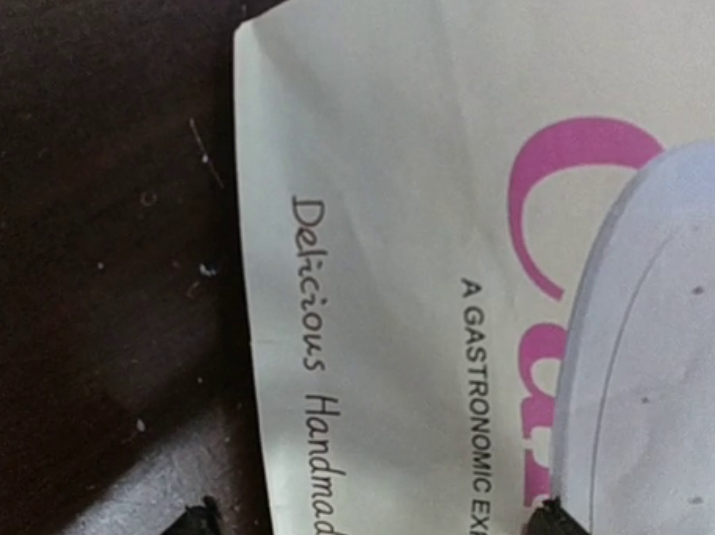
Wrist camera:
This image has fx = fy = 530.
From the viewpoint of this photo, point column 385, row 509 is 10.7 cm away.
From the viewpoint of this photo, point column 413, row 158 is 9.4 cm away.
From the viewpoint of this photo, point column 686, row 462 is 7.7 cm away.
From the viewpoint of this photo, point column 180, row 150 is 11.5 cm away.
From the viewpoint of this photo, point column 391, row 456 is 10.6 cm away.
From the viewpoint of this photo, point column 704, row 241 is 7.3 cm away.
